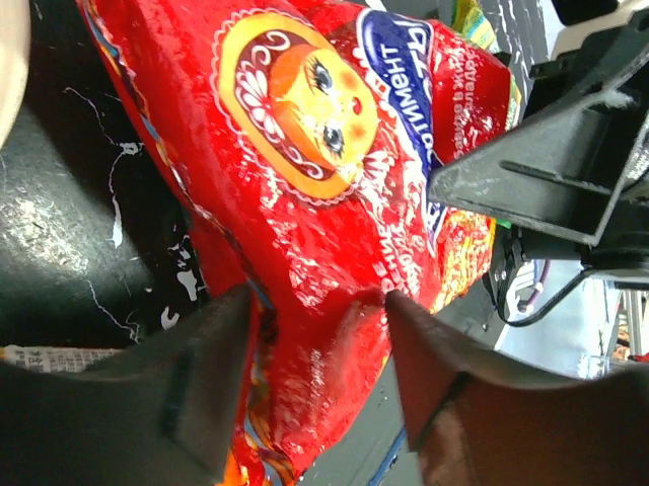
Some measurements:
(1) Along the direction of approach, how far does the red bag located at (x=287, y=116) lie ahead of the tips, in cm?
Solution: 3.3 centimeters in the pointing direction.
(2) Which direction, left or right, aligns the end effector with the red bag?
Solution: Left, no doubt.
